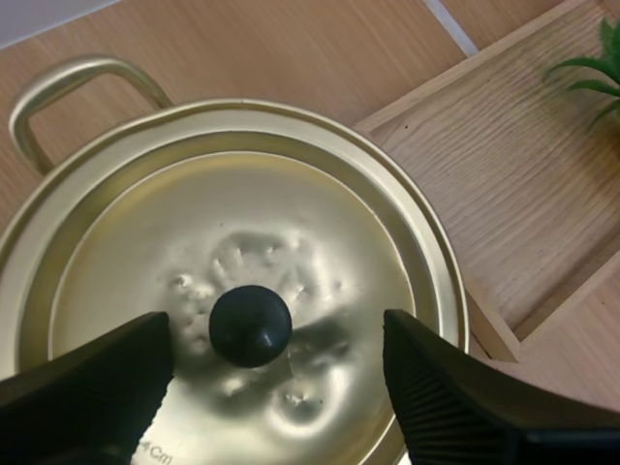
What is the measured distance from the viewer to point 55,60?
0.21m

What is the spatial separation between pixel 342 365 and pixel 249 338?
3.9cm

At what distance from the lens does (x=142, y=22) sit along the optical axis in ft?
0.74

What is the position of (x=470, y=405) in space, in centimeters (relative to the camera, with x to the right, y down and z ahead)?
(2.5, 2.9, 6.2)

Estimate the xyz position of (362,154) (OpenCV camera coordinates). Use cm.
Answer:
(1.9, -3.1, 15.4)

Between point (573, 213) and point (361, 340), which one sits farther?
point (573, 213)

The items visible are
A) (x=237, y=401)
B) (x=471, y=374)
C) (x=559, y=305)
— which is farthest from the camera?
(x=559, y=305)

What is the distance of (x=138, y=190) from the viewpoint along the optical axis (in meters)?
0.14

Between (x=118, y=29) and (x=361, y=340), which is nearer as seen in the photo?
(x=361, y=340)

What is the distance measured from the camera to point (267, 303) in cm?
12.0

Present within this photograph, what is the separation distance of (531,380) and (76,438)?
24.0cm

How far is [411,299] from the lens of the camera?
150mm

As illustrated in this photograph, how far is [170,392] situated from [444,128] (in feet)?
0.70

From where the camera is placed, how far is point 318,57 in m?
0.24

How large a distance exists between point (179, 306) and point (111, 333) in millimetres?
34

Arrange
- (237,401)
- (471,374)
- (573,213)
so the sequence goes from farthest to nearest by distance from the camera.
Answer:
(573,213) > (237,401) > (471,374)

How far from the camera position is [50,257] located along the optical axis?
0.411 feet

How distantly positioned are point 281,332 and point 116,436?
0.05m

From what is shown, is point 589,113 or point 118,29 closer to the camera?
point 118,29

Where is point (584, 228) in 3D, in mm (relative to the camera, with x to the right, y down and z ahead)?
(178, -2, 247)

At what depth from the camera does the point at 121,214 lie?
135mm

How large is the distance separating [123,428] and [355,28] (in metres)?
0.26

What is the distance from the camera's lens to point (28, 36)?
0.693 ft
